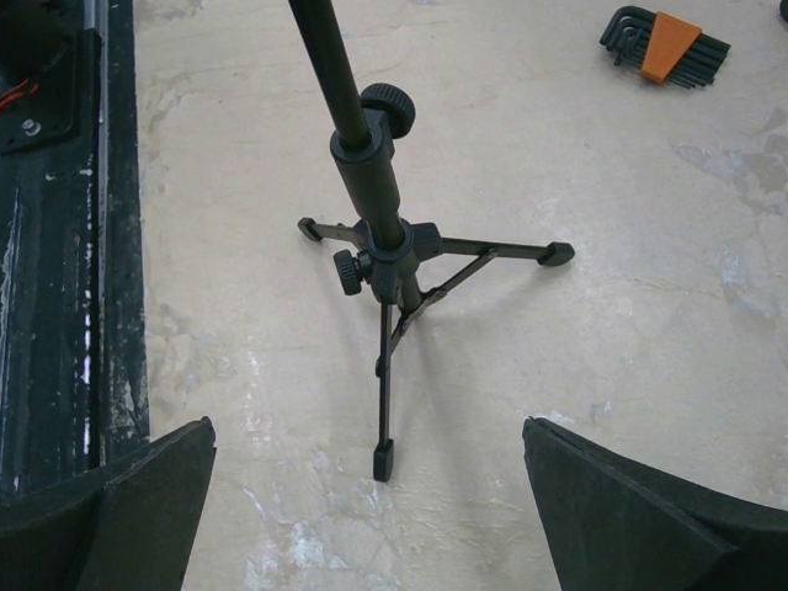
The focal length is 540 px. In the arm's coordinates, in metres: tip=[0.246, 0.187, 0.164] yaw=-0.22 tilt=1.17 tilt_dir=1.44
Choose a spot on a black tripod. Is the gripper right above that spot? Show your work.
Black tripod: pixel (372, 116)
Where the gripper would land: (423, 486)
Error right in the image: about 0.003 m
Error up in the image: about 0.106 m
Image right, in the arm's axes = (cos(yaw), sin(yaw)) = (cos(-0.22), sin(-0.22)) = (0.976, -0.218)
Image up, in the arm's axes = (-sin(yaw), cos(yaw)) = (0.218, 0.976)
Move = error right * image right + error up * image up = 0.003 * (0.976, -0.218) + 0.106 * (0.218, 0.976) = (0.026, 0.103) m
New position = tip + move = (0.246, 0.187) + (0.026, 0.103) = (0.272, 0.290) m
Length of the move = sqrt(0.026^2 + 0.103^2) = 0.106 m
Lined up (within 0.02 m)? 0.106 >= 0.02, so no
